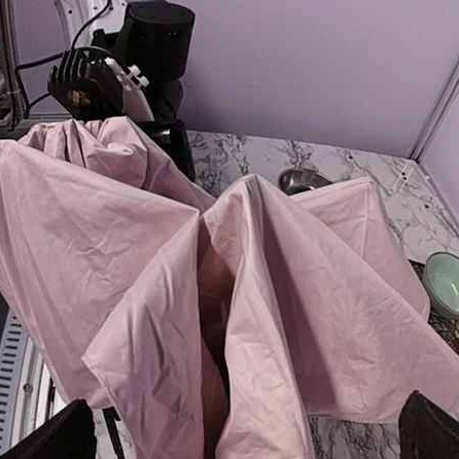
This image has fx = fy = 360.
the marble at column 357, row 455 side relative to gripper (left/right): Right
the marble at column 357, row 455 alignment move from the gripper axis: Right 13.7 cm; down 30.3 cm
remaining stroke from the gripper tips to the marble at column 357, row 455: 15.4 cm
